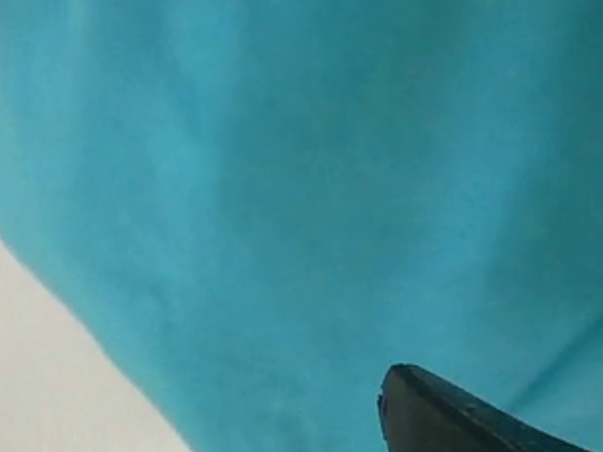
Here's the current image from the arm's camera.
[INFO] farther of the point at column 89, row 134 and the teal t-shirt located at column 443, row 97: the point at column 89, row 134
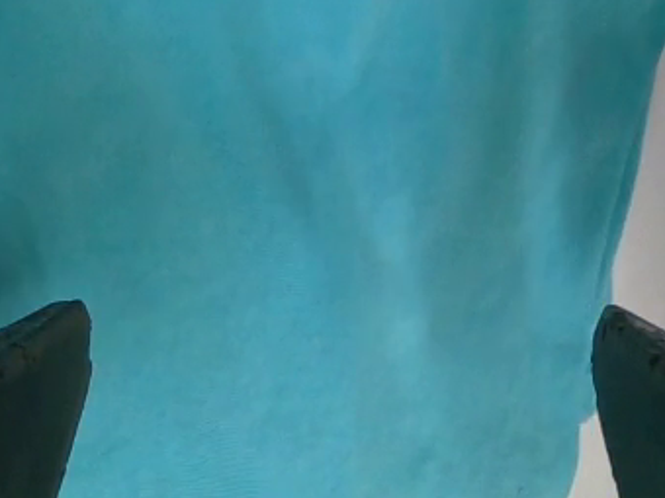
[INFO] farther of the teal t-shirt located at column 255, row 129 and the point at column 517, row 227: the point at column 517, row 227
